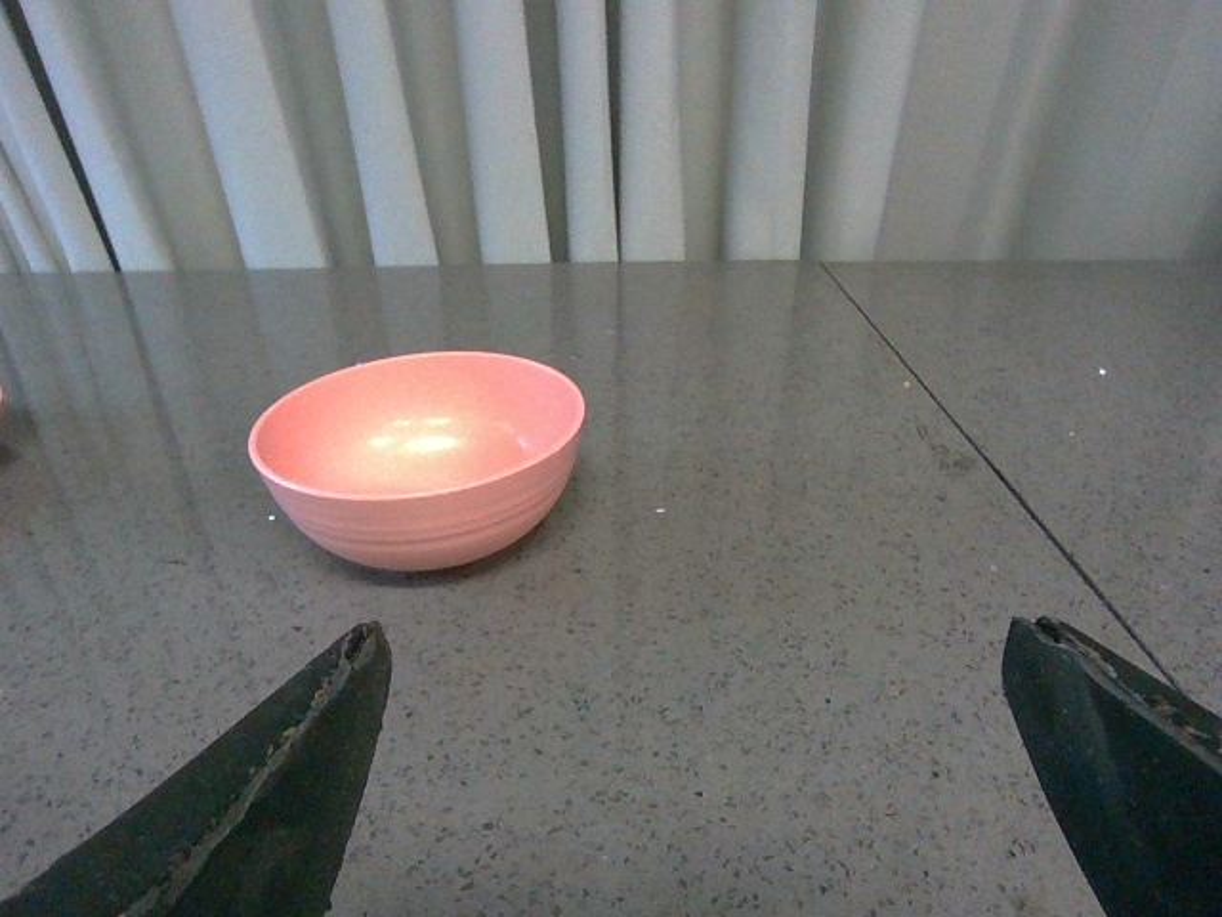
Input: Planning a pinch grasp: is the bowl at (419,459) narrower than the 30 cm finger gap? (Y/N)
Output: Y.
